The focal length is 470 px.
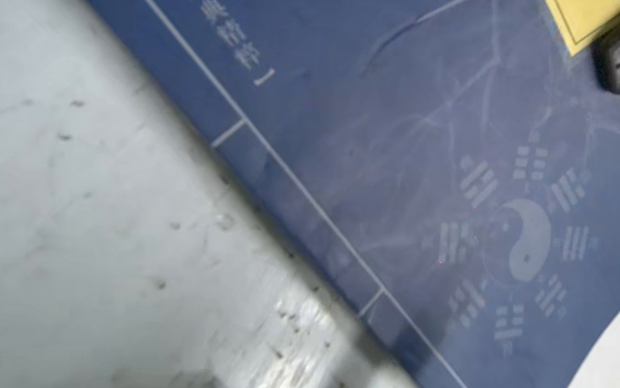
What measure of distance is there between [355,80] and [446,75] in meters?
0.02

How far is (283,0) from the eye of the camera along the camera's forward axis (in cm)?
10.5

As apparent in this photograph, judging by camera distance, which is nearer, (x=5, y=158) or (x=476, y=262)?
(x=5, y=158)

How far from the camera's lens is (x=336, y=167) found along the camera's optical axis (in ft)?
0.38

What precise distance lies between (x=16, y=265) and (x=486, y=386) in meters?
0.11

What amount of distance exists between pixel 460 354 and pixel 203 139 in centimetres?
8.3

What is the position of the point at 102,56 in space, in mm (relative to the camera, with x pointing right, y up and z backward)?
(-38, 25, -105)

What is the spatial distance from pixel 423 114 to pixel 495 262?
0.05 metres

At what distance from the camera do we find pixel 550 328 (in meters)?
0.13

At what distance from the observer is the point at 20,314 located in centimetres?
9.9

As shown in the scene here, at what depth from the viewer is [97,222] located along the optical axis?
0.341ft

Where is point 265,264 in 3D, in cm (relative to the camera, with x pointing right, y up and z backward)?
(-0.9, -1.4, -11.6)

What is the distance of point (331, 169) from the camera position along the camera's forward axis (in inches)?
4.51

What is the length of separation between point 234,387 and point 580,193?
0.330 ft

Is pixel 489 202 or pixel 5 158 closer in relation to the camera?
pixel 5 158

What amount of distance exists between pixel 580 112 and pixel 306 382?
3.80 inches

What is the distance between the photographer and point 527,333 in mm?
132

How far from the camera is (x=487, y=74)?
113 millimetres

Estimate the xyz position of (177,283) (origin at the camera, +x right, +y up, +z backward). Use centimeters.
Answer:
(-2.5, -1.6, -10.9)

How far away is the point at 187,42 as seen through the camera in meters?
0.10
